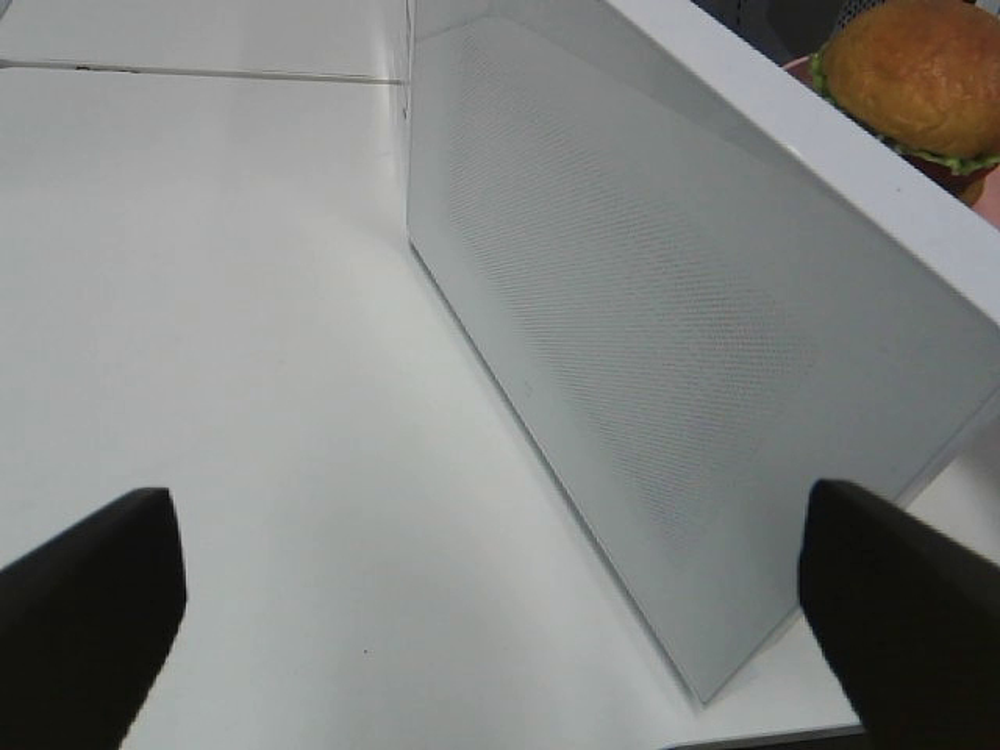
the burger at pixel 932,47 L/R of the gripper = right
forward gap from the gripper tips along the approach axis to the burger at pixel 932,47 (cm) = 32.5
